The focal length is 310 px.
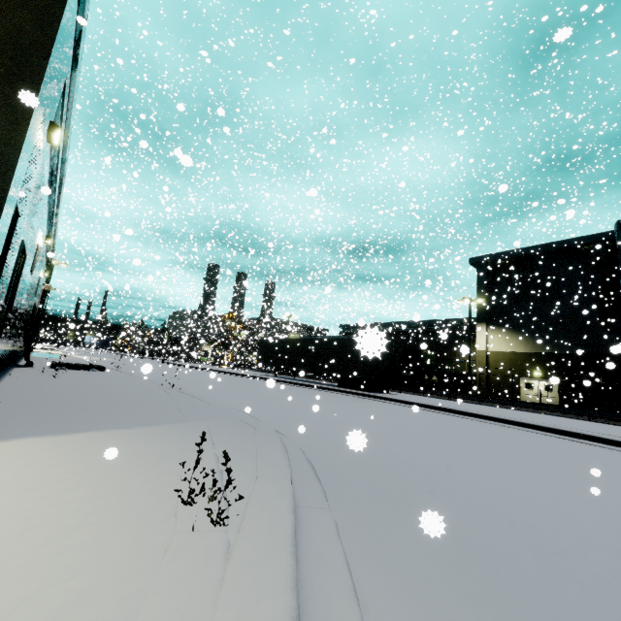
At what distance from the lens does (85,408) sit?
5375 millimetres

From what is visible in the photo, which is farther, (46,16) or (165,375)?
(165,375)

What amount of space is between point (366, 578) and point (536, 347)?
3584 centimetres

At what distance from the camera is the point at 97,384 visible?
30.2 feet

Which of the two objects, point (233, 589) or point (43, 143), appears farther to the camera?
point (43, 143)

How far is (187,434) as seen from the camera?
4.27 metres

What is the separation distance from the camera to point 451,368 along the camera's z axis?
3809 centimetres

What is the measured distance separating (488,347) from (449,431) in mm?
29136

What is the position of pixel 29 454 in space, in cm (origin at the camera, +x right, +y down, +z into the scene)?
(-267, 137, 296)

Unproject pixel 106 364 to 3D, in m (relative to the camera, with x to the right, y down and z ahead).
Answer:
(-16.83, 4.44, 25.58)

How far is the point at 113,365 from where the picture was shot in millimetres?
25203

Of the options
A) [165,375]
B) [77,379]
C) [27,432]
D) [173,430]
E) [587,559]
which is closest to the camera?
[587,559]

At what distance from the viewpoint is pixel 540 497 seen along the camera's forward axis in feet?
13.4

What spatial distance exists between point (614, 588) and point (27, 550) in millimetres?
3833

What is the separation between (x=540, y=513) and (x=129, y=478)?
14.3ft

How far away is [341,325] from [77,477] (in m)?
61.9

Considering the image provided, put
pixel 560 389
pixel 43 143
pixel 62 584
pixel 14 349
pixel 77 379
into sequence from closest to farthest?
pixel 62 584, pixel 43 143, pixel 77 379, pixel 14 349, pixel 560 389

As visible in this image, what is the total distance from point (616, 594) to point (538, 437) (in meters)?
9.15

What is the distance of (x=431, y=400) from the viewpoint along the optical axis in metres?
18.6

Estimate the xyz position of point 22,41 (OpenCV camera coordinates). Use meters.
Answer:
(-3.28, -3.07, 3.54)

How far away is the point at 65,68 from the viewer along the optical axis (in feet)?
22.2

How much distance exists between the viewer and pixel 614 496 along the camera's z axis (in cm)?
448
